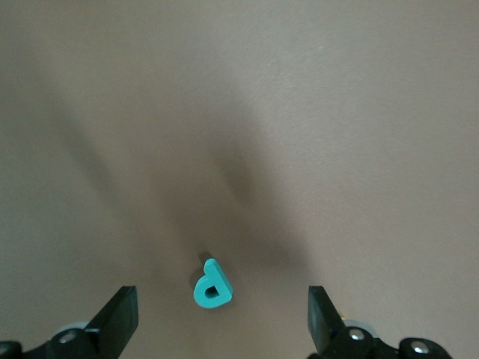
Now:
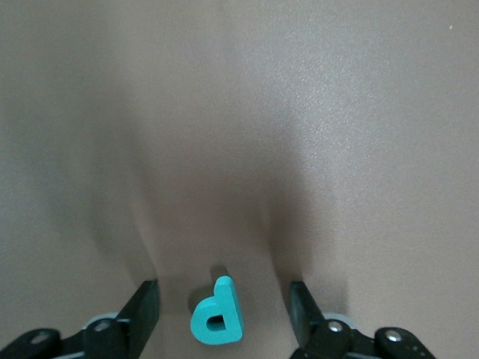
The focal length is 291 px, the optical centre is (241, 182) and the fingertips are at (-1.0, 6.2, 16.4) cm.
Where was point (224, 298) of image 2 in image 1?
[213, 274]
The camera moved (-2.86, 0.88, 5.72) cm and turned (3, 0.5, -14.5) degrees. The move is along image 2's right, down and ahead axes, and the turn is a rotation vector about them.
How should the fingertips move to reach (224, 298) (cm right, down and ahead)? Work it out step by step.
Match in image 1: (213, 274)
Lens distortion: small
Without the rotation = (213, 274) rotated by (-3, -0.5, 14.5) degrees = (185, 280)
Parallax in x = 185 - 224 = -39 px
Pixels from centre = 185 - 241 = -56 px
Depth = (focal length × move right - pixels from centre × move ahead) / parallax = (291 × (-2.86) - (-56) × 5.72) / (-39) = (-832.26 - (-320.32)) / (-39) = -511.94 / (-39) = 13.1 cm
Right of the camera = (x - centre x) × depth / focal length = (224 - 241) × 13.1 / 291 = -0.8 cm
Down from the camera = (y - centre y) × depth / focal length = (298 - 182) × 13.1 / 291 = 5.2 cm
From the fingertips = (right, down, depth) - fingertips = (-0.8, 5.2, 13.1) - (-1.0, 6.2, 16.4) = (0.2, -1.0, -3.3) cm
Is that point where the fingertips would close? maybe
